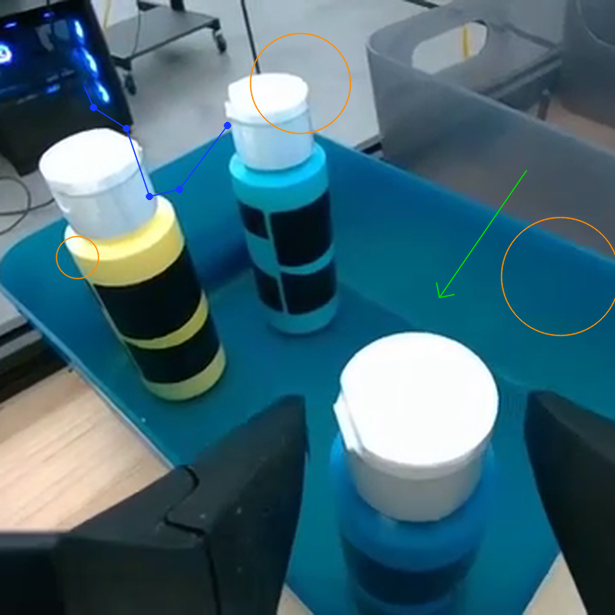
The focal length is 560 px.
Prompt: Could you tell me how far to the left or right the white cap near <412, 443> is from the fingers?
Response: left: 0.2 cm

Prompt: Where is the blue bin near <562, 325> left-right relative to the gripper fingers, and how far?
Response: right: 5.7 cm

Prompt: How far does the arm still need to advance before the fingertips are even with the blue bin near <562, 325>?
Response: about 7.7 cm

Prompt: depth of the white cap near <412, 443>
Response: about 8.4 cm

